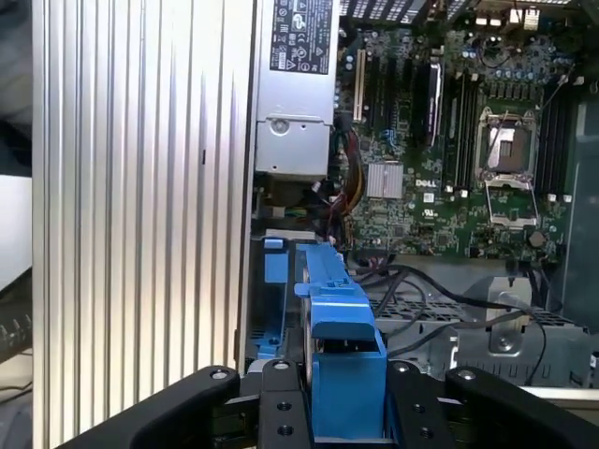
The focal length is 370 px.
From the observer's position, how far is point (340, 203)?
16.45 inches

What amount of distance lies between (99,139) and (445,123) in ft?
1.509

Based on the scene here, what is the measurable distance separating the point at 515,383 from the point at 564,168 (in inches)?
11.17

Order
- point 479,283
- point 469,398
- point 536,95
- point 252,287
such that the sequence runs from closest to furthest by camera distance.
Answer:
1. point 469,398
2. point 252,287
3. point 479,283
4. point 536,95

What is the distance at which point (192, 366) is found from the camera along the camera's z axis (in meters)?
0.517

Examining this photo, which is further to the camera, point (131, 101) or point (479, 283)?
point (131, 101)

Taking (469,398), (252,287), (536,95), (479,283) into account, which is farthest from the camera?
(536,95)

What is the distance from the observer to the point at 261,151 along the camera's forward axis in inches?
12.89

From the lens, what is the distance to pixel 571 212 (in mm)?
488

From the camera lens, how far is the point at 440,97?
404 millimetres

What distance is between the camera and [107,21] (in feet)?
1.555

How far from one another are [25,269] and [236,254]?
332 mm

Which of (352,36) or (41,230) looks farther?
(41,230)

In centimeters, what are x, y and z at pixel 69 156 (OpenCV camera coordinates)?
(-31.5, -10.0, 50.4)

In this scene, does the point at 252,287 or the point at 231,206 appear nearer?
the point at 252,287

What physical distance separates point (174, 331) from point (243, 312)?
230 millimetres

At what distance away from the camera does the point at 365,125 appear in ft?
1.563

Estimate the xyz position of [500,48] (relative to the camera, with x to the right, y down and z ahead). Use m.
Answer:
(0.257, -0.233, 0.469)

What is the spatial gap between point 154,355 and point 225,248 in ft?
0.595

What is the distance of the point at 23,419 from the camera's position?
1.999 feet

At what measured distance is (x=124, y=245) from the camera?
0.509 metres

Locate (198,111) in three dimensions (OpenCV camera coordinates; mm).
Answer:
(-135, -158, 496)

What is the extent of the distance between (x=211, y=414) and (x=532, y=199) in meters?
0.519
